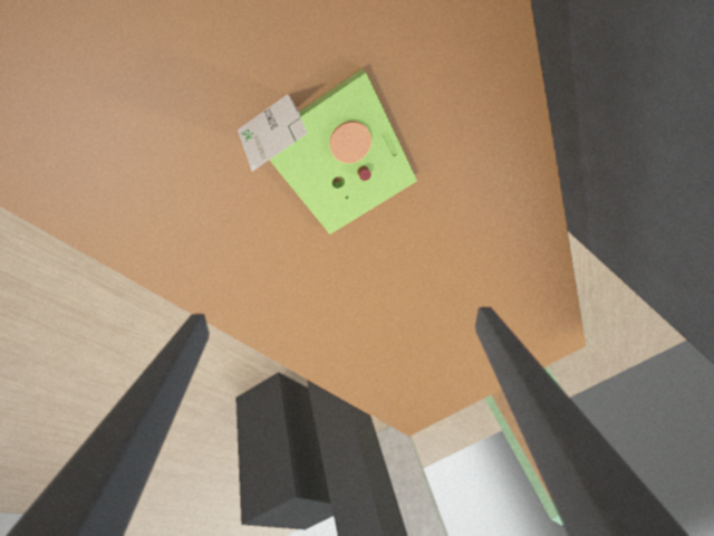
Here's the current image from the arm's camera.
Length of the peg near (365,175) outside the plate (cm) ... 1.1
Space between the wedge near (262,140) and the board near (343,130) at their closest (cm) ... 0.4
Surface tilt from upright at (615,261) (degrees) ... 0
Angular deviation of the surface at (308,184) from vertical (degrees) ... 90
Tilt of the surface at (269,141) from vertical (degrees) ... 14
